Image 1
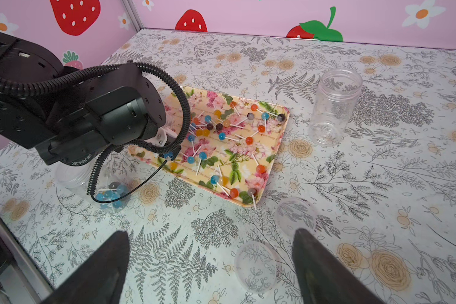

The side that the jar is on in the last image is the right.
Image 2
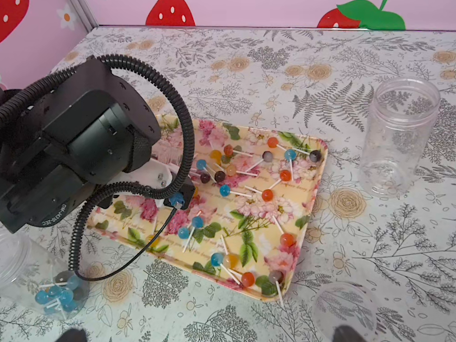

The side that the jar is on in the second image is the right.
